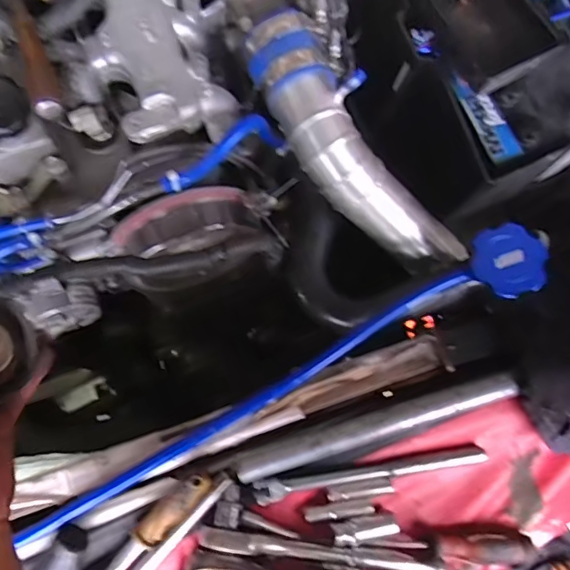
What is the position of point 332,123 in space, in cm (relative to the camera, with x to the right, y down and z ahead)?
(4.5, -15.3, 49.2)

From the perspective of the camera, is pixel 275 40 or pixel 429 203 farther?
pixel 429 203

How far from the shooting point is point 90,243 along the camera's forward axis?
53.9 centimetres

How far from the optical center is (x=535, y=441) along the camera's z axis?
1.798ft

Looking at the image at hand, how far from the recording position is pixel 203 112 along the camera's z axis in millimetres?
515

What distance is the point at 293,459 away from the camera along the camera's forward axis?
0.48 m

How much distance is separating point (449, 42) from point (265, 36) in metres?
0.19

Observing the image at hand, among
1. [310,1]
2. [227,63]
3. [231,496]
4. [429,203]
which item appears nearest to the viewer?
[231,496]

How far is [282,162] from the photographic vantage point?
58.4 cm

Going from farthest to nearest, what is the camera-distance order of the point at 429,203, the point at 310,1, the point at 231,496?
the point at 429,203 → the point at 310,1 → the point at 231,496

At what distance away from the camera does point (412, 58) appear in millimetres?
546

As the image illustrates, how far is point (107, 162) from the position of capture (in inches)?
21.60

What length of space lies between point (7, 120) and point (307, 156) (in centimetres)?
28.5

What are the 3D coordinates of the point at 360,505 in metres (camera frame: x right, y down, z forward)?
(0.074, 0.218, 0.514)

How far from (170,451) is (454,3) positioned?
0.54 meters

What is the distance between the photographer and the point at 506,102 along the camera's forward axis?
0.55m

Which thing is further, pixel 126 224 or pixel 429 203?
pixel 429 203

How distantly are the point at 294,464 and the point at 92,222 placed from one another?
1.001 ft

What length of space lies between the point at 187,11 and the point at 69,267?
0.30 meters

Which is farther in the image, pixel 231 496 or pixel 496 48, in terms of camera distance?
pixel 496 48

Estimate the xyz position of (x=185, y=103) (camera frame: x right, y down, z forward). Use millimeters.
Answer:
(-99, -180, 510)

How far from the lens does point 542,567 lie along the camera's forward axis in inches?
62.86

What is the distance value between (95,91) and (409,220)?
35.3 centimetres
